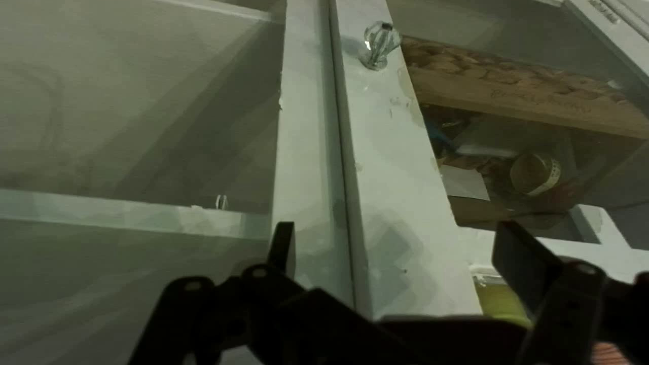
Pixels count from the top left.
Q: How far off is the point at (465, 94) from whoever took this picture?
A: roughly 13.6 in
Q: How far back from the lens is the point at (451, 68)?
A: roughly 14.4 in
Q: distance from camera to the point at (258, 160)?
A: roughly 21.2 in
Q: From the camera, how far is the point at (192, 88)?
A: roughly 17.6 in
Q: how far away is the point at (421, 156) from the camera in this shot
A: roughly 9.2 in
Q: What is the Euclidean distance between the point at (192, 88) and the point at (421, 156)?
A: roughly 12.6 in
